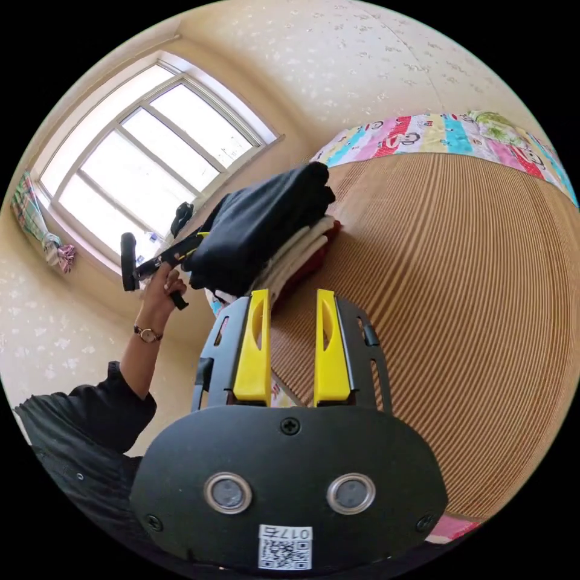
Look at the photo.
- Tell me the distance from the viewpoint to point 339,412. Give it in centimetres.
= 4.8
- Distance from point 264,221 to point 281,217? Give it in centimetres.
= 3.2
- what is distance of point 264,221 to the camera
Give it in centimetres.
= 26.0
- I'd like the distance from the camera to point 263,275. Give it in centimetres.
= 29.1
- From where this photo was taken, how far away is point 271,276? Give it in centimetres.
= 29.0
